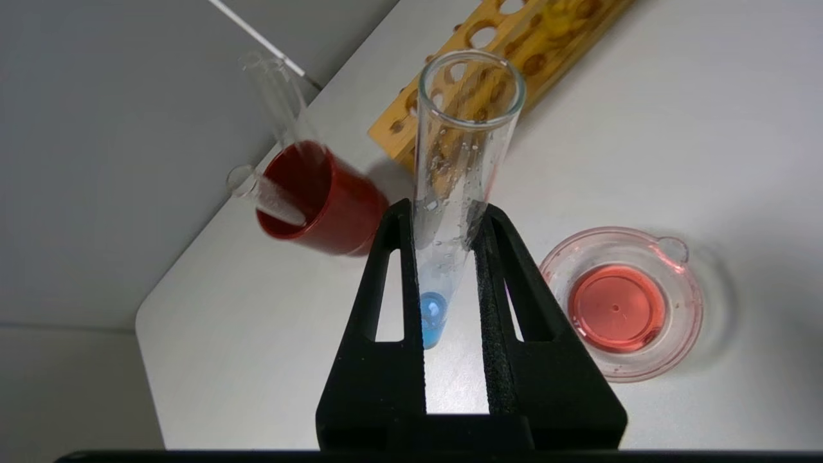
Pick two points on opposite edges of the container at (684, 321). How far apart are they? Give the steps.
Actual size ≈ 9.2 cm
Opposite edges: (598, 227), (682, 361)
Size in the image = √((682 − 598)² + (361 − 227)²) = 158 px
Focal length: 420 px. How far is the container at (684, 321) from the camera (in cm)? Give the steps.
Depth = focal length × actual size / size in the image = 420 × 9.2 / 158 = 24.5 cm
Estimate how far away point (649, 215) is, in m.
0.274
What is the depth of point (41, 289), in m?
0.452
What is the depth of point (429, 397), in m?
0.315
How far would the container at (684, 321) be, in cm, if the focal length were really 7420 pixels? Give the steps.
Depth = focal length × actual size / size in the image = 7420 × 9.2 / 158 = 432.1 cm
